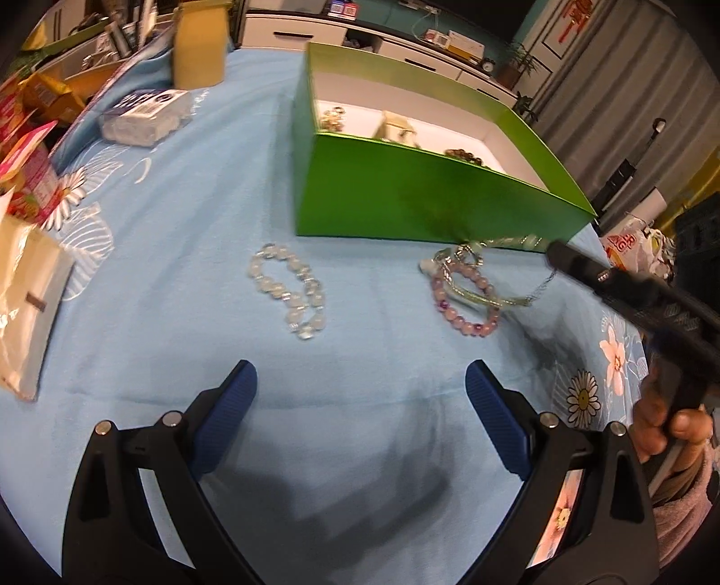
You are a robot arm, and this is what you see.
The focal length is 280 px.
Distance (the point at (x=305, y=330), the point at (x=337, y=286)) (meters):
0.032
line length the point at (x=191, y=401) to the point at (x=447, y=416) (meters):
0.132
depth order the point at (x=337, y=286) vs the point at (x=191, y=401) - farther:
point at (x=337, y=286)
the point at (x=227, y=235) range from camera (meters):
0.147
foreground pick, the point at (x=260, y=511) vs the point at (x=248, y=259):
point at (x=260, y=511)
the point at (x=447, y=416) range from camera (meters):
0.135
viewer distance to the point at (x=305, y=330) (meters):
0.136
